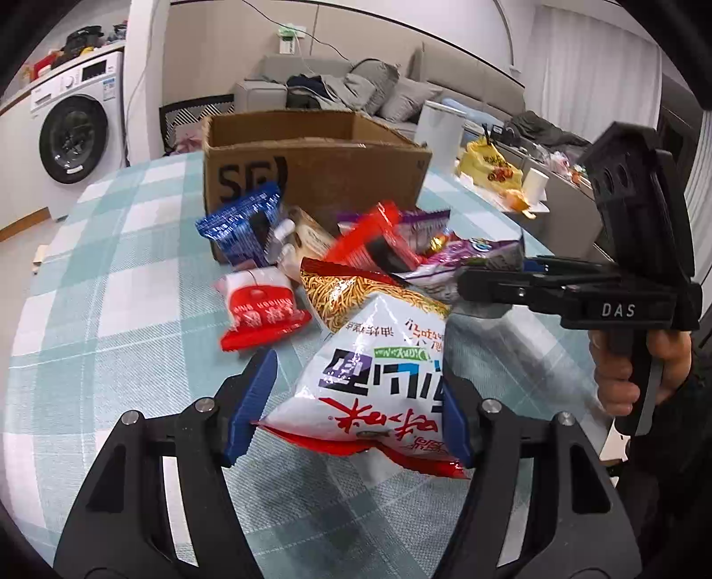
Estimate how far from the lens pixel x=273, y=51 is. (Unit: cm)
Looks like 149.7 cm.
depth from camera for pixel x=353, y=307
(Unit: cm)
That's 10.9 cm.
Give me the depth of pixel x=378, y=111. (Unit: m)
It's about 1.756 m away.
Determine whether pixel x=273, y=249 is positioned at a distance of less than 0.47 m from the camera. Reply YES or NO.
YES.
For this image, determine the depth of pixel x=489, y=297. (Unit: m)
About 0.133 m.
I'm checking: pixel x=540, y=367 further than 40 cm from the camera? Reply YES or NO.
NO.
